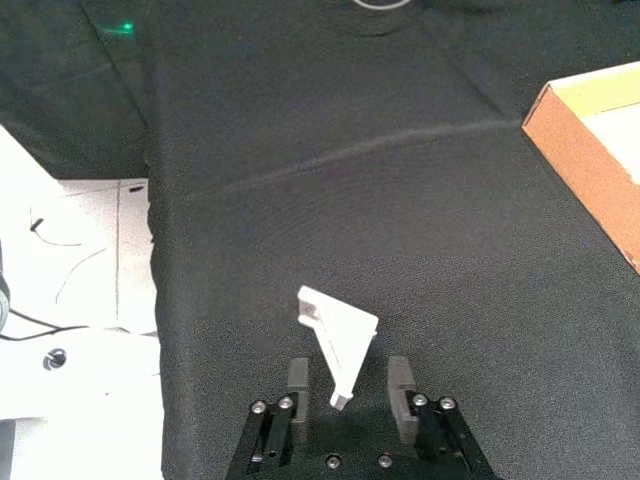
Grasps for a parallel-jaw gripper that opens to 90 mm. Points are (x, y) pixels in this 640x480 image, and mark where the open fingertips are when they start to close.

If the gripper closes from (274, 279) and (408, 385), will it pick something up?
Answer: Yes

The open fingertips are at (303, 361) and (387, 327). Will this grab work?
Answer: Yes

